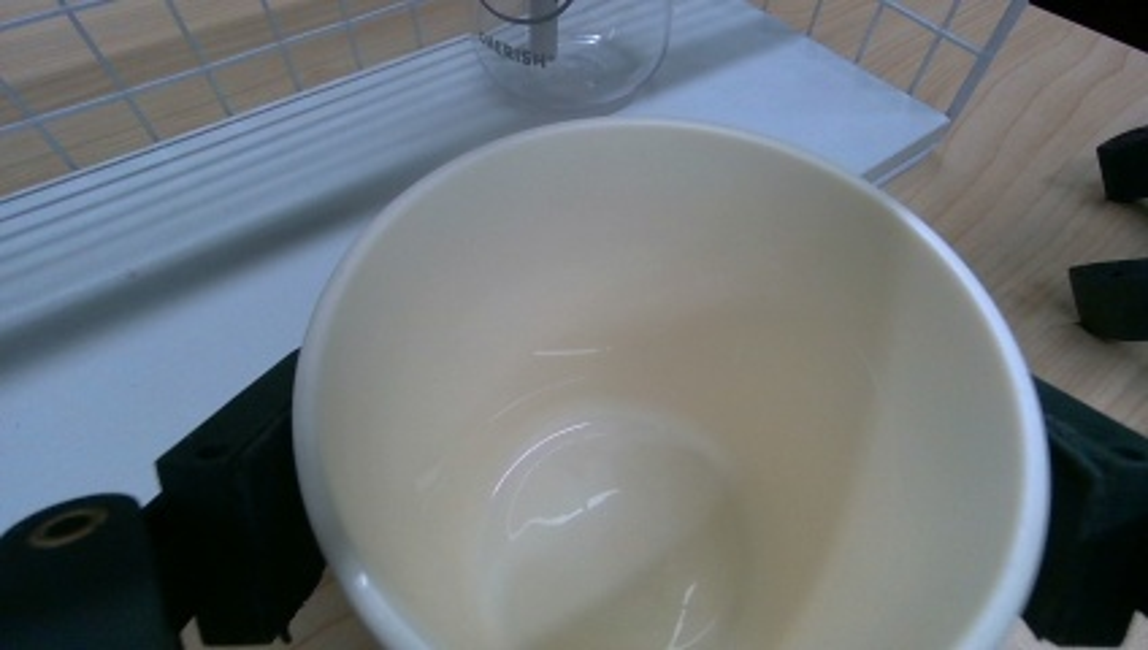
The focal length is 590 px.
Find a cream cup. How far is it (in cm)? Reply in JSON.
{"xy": [670, 394], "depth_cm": 12.6}
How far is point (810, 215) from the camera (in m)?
0.092
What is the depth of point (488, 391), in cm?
11.0
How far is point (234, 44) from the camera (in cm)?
26.4
